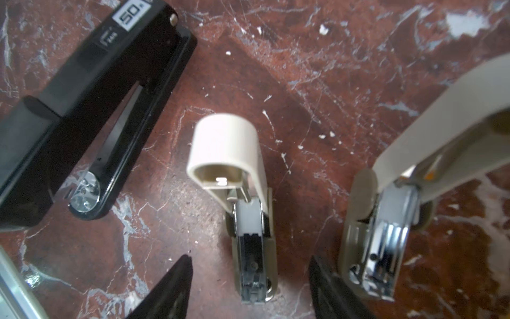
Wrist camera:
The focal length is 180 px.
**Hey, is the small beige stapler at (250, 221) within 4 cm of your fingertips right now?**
yep

